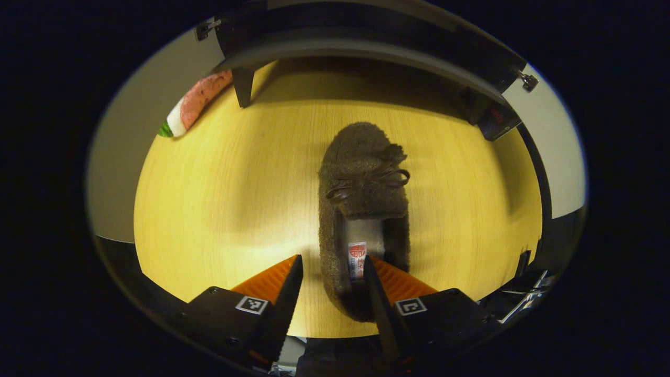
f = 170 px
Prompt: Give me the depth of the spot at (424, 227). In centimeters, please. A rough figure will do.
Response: It's 19 cm away.

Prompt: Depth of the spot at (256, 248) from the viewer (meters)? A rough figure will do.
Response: About 0.18 m from the camera.

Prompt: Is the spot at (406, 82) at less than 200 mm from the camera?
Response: No

